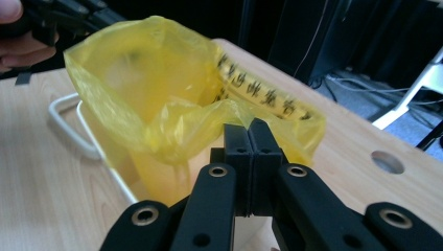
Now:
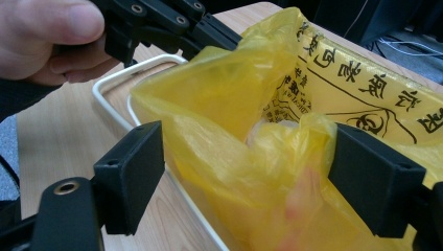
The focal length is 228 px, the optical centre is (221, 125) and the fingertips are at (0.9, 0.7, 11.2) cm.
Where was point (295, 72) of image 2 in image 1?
[220, 91]
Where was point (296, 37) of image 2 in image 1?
[217, 64]
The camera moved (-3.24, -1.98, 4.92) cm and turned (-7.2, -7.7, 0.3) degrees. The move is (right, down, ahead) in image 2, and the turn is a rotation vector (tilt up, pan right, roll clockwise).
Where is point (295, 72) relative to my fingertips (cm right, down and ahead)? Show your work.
In image 1: (220, 91)
Lens distortion: small
Without the rotation = (220, 91) rotated by (7.2, 7.7, -0.3) degrees = (251, 60)
Shift in x = 251 - 295 = -44 px
Pixels from centre = 251 - 221 = 30 px
Depth = (focal length · move right - pixels from centre · move ahead) / shift = (228 · (-3.24) - 30 · 4.92) / (-44) = (-738.72 - 147.6) / (-44) = -886.32 / (-44) = 20.1 cm
Right of the camera = (x - centre x) · depth / focal length = (295 - 221) · 20.1 / 228 = 6.5 cm
Down from the camera = (y - centre y) · depth / focal length = (72 - 125) · 20.1 / 228 = -4.7 cm
From the fingertips = (right, down, depth) - fingertips = (6.5, -4.7, 20.1) - (0.9, 0.7, 11.2) = (5.6, -5.4, 8.9) cm
Is that point where the fingertips would close? no
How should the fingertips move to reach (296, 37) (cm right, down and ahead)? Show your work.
In image 1: (217, 64)
Lens distortion: small
Without the rotation = (217, 64) rotated by (7.2, 7.7, -0.3) degrees = (248, 31)
Shift in x = 248 - 296 = -48 px
Pixels from centre = 248 - 221 = 27 px
Depth = (focal length · move right - pixels from centre · move ahead) / shift = (228 · (-3.24) - 27 · 4.92) / (-48) = (-738.72 - 132.84) / (-48) = -871.56 / (-48) = 18.2 cm
Right of the camera = (x - centre x) · depth / focal length = (296 - 221) · 18.2 / 228 = 6.0 cm
Down from the camera = (y - centre y) · depth / focal length = (37 - 125) · 18.2 / 228 = -7.0 cm
From the fingertips = (right, down, depth) - fingertips = (6.0, -7.0, 18.2) - (0.9, 0.7, 11.2) = (5.1, -7.7, 7.0) cm
Is that point where the fingertips would close? no
